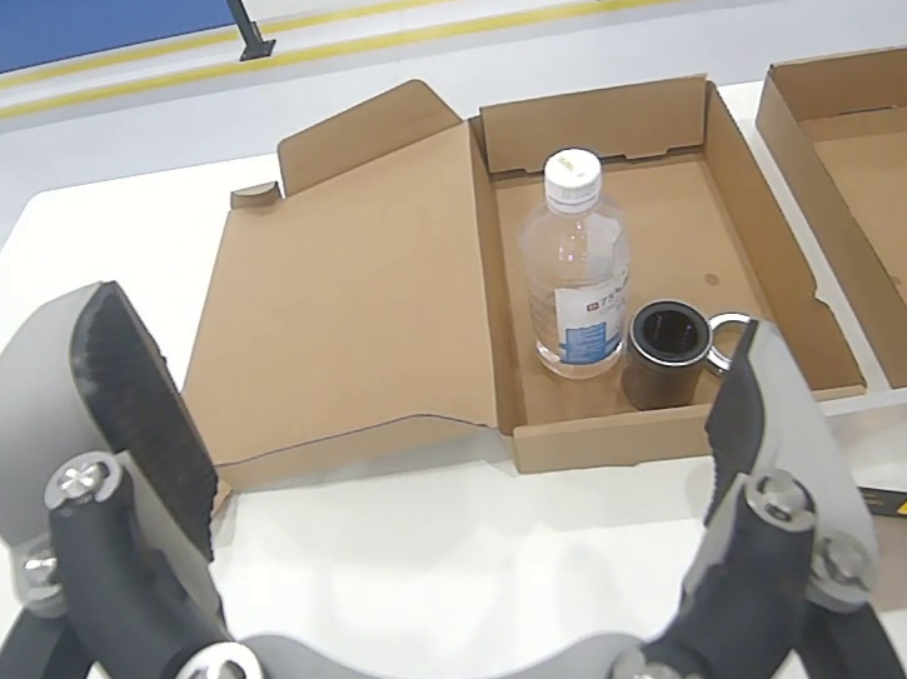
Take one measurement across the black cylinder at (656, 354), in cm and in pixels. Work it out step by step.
Real span: about 4.4 cm
Edge pixels: (626, 350), (701, 362)
Apparent span = sqrt((701 - 626)^2 + (362 - 350)^2) = 76 px
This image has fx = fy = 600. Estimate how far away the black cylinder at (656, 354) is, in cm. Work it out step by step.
Depth = focal length * real span / apparent span = 600 * 4.4 / 76 = 34.7 cm
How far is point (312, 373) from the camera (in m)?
0.45
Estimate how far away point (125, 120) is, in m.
2.39
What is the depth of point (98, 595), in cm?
7.2
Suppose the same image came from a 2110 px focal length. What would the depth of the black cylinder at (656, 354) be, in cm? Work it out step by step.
Depth = focal length * real span / apparent span = 2110 * 4.4 / 76 = 122.2 cm
